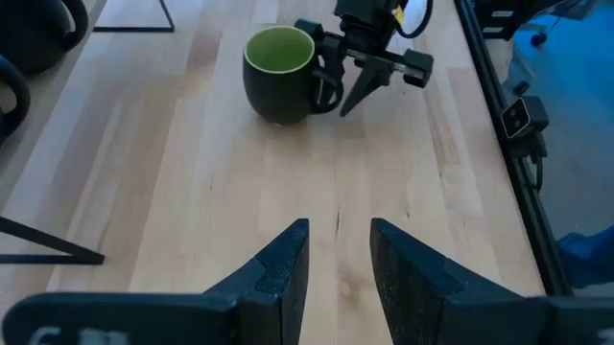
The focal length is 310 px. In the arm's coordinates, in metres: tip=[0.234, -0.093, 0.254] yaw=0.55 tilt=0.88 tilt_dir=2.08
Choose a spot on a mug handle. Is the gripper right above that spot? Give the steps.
Mug handle: at (320, 108)
Spot straight below the gripper: (311, 314)
Gap right in the picture ≈ 0.012 m
Gap up in the picture ≈ 0.244 m
Picture right, in the arm's axes = (cos(yaw), sin(yaw)) = (cos(0.55), sin(0.55)) = (0.853, 0.523)
Picture up, in the arm's axes = (-sin(yaw), cos(yaw)) = (-0.523, 0.853)
Move = gap right * picture right + gap up * picture up = 0.012 * (0.853, 0.523) + 0.244 * (-0.523, 0.853) = (-0.117, 0.214) m
New position = tip + move = (0.234, -0.093) + (-0.117, 0.214) = (0.117, 0.121) m
Length of the move = sqrt((-0.117)^2 + 0.214^2) = 0.244 m
Lined up (within 0.02 m)? 0.244 >= 0.02, so no
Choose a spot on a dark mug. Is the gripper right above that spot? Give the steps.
Dark mug: at (284, 75)
Spot straight below the gripper: (311, 314)
Gap right in the picture ≈ -0.034 m
Gap up in the picture ≈ 0.240 m
Picture right, in the arm's axes = (cos(yaw), sin(yaw)) = (cos(0.55), sin(0.55)) = (0.853, 0.523)
Picture up, in the arm's axes = (-sin(yaw), cos(yaw)) = (-0.523, 0.853)
Move = gap right * picture right + gap up * picture up = -0.034 * (0.853, 0.523) + 0.240 * (-0.523, 0.853) = (-0.155, 0.187) m
New position = tip + move = (0.234, -0.093) + (-0.155, 0.187) = (0.079, 0.094) m
Length of the move = sqrt((-0.155)^2 + 0.187^2) = 0.243 m
Lined up (within 0.02 m)? 0.243 >= 0.02, so no
